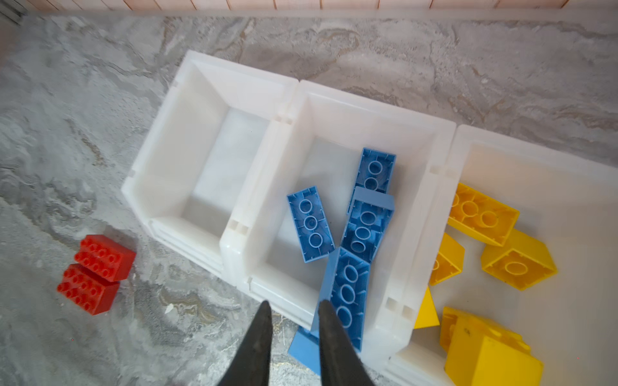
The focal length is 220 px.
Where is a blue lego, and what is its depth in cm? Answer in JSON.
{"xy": [312, 228], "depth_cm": 20.7}
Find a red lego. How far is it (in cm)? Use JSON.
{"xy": [88, 290], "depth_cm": 25.4}
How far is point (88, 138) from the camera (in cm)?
32.4
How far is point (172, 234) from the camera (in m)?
0.217
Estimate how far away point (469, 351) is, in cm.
14.2
